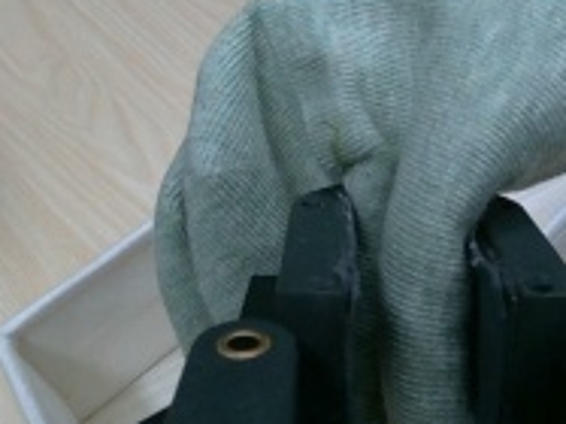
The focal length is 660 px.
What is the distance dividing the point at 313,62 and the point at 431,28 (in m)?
0.019

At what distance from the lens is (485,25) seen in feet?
0.296

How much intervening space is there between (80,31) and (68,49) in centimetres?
1.9

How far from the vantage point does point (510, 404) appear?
0.076m

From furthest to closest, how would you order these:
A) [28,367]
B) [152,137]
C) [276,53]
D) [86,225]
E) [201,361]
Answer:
[152,137]
[86,225]
[28,367]
[276,53]
[201,361]

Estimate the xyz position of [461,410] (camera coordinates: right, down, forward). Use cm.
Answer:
(2.4, 2.7, 8.7)

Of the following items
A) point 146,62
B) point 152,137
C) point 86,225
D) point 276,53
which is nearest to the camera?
point 276,53

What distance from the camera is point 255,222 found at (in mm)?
106

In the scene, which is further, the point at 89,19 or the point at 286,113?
the point at 89,19

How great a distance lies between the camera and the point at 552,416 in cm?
7.6

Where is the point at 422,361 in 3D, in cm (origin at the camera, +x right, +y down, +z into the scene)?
(1.9, 2.0, 8.8)

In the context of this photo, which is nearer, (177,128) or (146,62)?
(177,128)

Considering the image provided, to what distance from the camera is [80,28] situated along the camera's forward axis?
18.06 inches

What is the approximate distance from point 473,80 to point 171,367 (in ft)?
0.807

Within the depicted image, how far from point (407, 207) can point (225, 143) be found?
0.029 meters

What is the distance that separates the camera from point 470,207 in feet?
0.285

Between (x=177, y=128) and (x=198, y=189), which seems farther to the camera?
(x=177, y=128)

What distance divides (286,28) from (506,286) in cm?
5.2

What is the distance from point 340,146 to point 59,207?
298mm

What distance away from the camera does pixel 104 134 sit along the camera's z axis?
40.3cm

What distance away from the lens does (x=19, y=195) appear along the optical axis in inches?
14.88

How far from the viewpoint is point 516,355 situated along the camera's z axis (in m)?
0.074

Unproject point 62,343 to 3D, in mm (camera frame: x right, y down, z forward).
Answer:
(-77, 47, 242)
